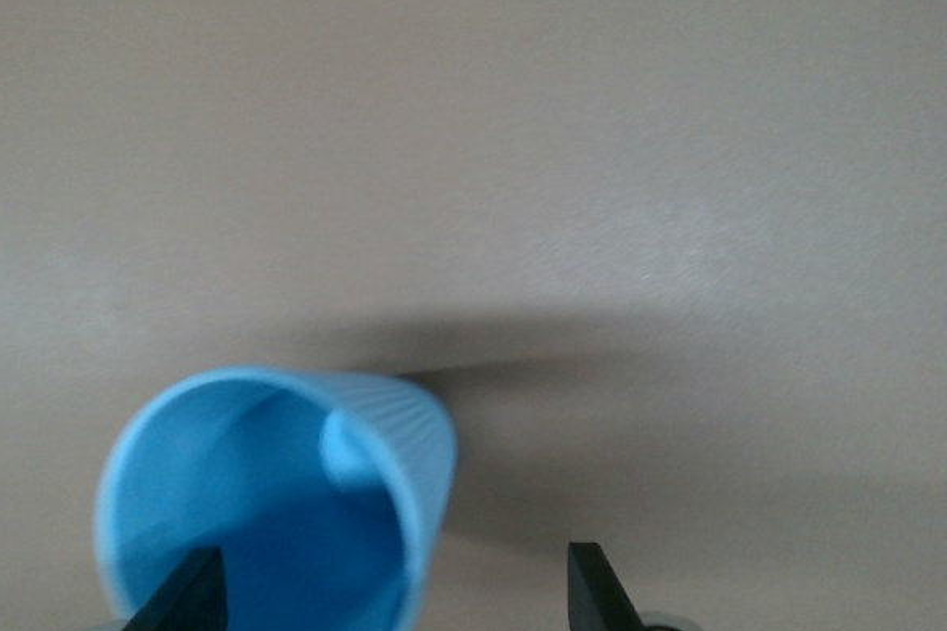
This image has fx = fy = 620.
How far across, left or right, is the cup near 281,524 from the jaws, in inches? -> left 1.7 inches
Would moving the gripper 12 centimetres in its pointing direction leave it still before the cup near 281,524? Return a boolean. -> false
